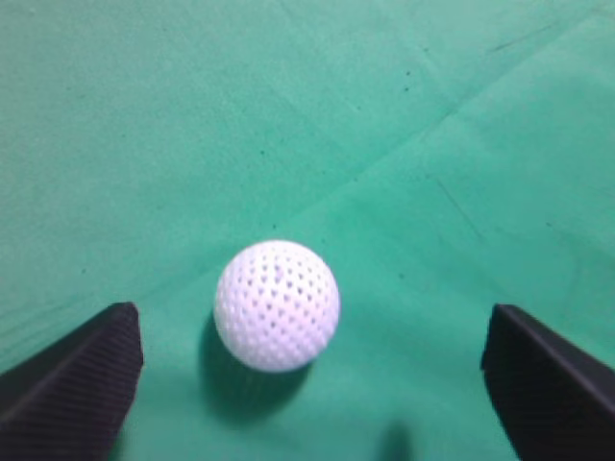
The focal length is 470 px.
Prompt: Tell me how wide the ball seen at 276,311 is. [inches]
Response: roughly 1.5 in

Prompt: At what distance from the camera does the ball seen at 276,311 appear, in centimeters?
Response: I'd say 13.4 cm.

